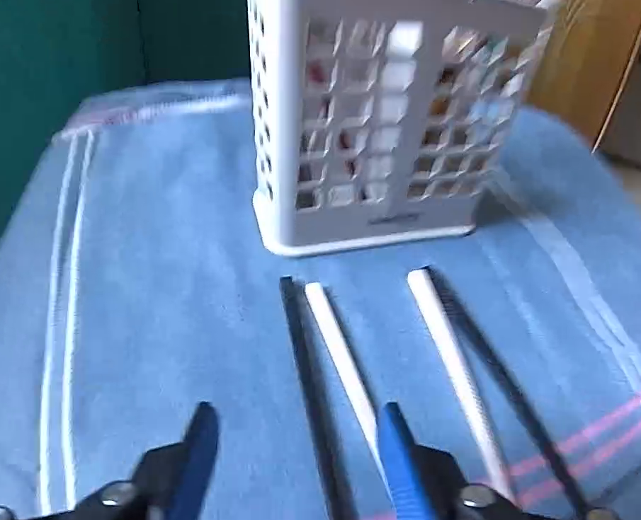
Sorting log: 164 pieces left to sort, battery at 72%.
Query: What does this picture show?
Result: A robot gripper reaches towards black and white sticks lying on a blue cloth, with a white lattice basket standing behind them.
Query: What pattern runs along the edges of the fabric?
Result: White and pink stripes
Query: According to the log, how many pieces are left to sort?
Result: There are 164 pieces left to sort.
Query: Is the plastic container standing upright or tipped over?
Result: Standing upright
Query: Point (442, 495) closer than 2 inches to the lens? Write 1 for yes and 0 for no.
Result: 0
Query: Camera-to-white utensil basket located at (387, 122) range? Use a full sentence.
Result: The estimated depth of the white utensil basket located at (387, 122) from the camera is 7.8 inches.
